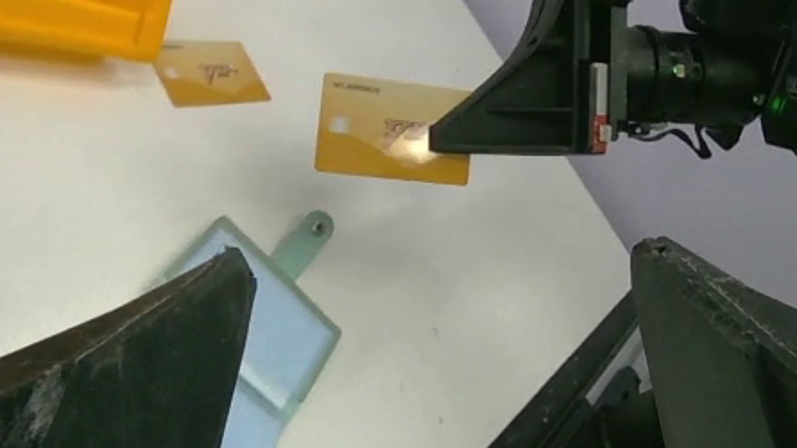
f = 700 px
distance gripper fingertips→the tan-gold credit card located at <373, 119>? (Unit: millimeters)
237 mm.
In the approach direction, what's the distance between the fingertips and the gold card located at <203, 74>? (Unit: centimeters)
27.4 cm.
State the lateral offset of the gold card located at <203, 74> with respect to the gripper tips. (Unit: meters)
Left by 0.178 m.
